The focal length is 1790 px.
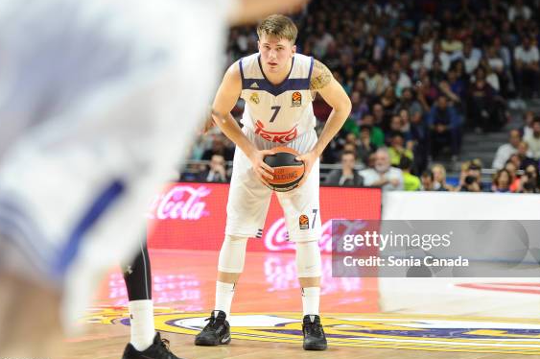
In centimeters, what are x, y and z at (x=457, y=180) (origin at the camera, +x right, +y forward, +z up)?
(311, 2958, -2)

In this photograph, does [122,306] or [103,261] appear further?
[122,306]

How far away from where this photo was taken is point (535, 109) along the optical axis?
35.5 m

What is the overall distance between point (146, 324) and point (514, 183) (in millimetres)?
16381

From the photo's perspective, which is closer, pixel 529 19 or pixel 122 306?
pixel 122 306

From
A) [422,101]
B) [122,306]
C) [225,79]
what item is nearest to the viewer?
[225,79]

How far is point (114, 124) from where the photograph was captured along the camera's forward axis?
221 centimetres

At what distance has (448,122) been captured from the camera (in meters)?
32.9

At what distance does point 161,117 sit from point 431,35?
116ft

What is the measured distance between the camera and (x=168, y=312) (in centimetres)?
1413

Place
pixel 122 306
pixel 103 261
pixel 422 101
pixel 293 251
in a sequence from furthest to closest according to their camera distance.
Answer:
pixel 422 101, pixel 293 251, pixel 122 306, pixel 103 261

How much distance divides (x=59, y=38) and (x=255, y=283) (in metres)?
16.1

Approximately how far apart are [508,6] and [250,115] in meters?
27.1

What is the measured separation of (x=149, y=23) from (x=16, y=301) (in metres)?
0.38

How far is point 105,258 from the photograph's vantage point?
223 cm

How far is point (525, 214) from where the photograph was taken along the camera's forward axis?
22639mm

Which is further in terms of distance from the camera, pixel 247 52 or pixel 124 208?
pixel 247 52

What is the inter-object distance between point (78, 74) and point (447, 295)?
48.9 feet

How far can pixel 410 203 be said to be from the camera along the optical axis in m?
23.2

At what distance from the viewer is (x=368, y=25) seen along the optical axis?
1576 inches

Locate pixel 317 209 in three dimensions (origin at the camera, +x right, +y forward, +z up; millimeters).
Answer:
(317, 11819, -199)

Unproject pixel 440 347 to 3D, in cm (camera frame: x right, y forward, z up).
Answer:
(106, 1114, -105)

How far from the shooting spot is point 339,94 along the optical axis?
11660 mm
